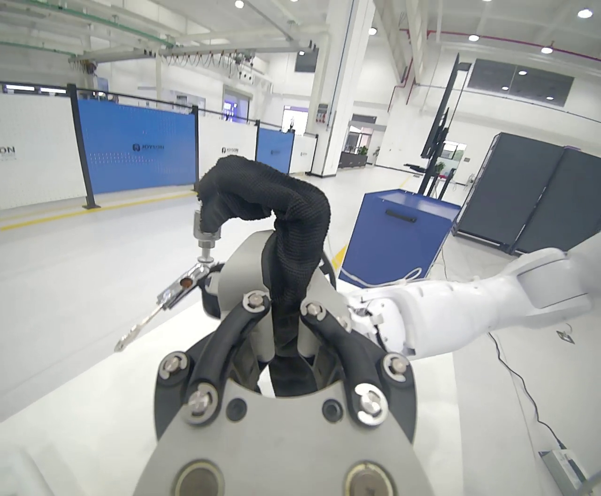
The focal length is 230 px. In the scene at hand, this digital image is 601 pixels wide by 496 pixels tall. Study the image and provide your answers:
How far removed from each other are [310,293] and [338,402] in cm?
4.8

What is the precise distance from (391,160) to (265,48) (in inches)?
166.84

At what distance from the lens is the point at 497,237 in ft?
10.71

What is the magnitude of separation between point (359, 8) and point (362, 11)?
0.370 ft

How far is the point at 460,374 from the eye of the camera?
4.020 feet

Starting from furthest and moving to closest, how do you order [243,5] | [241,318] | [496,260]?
1. [243,5]
2. [496,260]
3. [241,318]

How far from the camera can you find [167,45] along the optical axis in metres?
4.59

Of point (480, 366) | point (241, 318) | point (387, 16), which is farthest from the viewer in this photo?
point (387, 16)

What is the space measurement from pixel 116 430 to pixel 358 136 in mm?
7395

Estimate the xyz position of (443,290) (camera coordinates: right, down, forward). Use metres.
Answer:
(0.229, 0.056, 0.322)

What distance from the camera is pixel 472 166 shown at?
497.8 centimetres

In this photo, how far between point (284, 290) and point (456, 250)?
383.5 cm

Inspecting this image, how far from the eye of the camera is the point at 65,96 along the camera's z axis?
186.0 cm

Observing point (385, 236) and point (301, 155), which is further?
point (301, 155)

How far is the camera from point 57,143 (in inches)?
75.45

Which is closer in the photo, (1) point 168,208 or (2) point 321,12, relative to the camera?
(1) point 168,208

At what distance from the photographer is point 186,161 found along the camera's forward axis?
126.36 inches

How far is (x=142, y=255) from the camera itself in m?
1.77

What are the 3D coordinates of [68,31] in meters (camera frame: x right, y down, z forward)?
(-4.065, -4.085, 3.511)

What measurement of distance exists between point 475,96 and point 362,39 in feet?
9.21

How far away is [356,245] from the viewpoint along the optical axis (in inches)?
47.22

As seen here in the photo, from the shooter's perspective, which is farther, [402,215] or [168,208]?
[168,208]

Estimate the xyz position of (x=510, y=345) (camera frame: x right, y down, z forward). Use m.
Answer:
(1.574, 0.663, 1.472)
